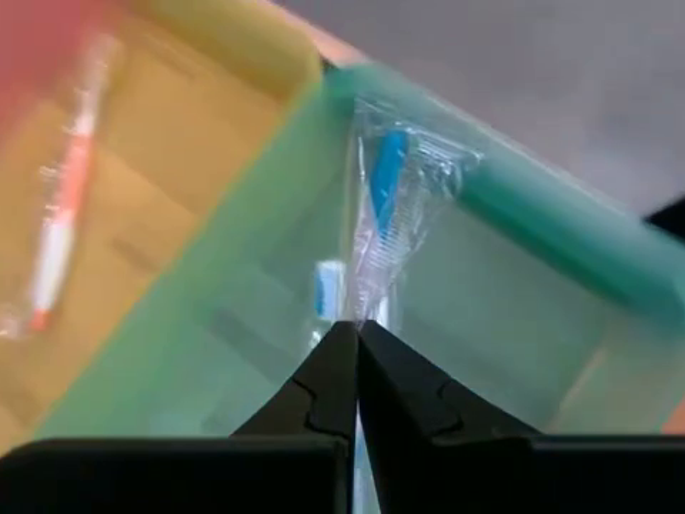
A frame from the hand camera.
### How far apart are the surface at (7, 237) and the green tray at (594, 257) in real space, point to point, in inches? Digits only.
12.4

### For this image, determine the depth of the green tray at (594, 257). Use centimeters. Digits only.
20.9

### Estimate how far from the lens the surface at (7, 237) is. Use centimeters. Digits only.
26.3

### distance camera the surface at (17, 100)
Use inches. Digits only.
10.8

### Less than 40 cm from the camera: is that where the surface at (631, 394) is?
yes

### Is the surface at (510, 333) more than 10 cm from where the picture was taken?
yes

